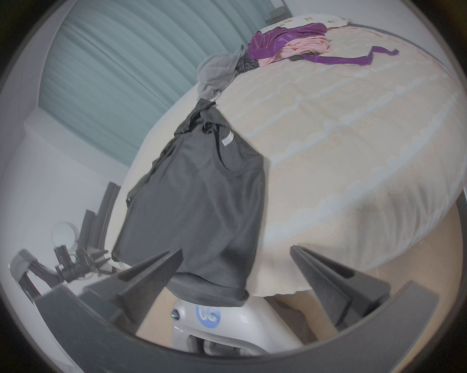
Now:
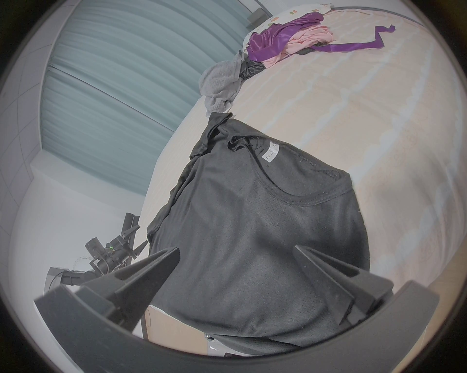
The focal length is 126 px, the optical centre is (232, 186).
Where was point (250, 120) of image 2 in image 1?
[226, 110]
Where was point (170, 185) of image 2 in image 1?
[153, 156]
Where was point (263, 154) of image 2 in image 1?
[223, 139]
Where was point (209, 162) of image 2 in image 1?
[186, 140]
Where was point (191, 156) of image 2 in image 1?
[175, 134]
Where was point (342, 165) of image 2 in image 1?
[267, 153]
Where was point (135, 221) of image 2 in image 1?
[116, 190]
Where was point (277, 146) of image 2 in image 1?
[233, 134]
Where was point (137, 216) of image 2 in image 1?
[119, 186]
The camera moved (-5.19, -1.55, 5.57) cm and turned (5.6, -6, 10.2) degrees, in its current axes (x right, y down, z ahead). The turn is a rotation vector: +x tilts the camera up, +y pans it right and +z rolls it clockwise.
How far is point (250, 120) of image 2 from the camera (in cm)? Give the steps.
Match in image 1: (226, 110)
Lens distortion: too large to triangulate
Depth by eye ≈ 24.5 cm
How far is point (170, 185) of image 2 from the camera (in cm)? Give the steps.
Match in image 1: (153, 156)
Lens distortion: too large to triangulate
Depth by eye ≈ 48.2 cm
